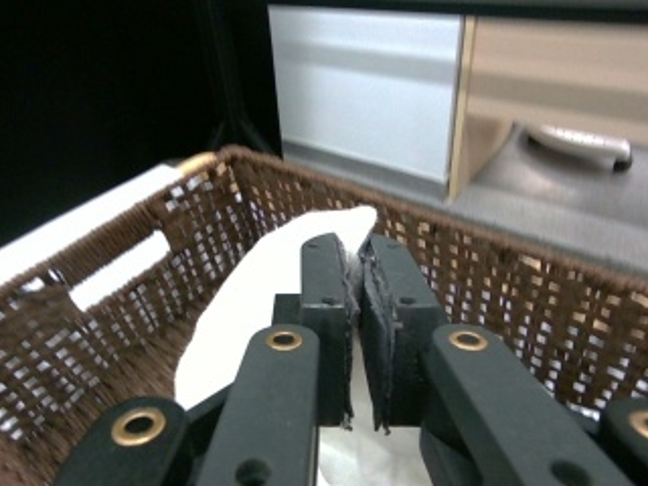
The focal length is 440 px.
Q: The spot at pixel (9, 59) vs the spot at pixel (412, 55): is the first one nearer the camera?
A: Yes
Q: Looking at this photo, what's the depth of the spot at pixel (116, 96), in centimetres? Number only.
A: 120.0
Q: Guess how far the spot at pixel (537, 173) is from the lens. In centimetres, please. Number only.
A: 165.4
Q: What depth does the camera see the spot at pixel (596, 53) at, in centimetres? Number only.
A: 111.9
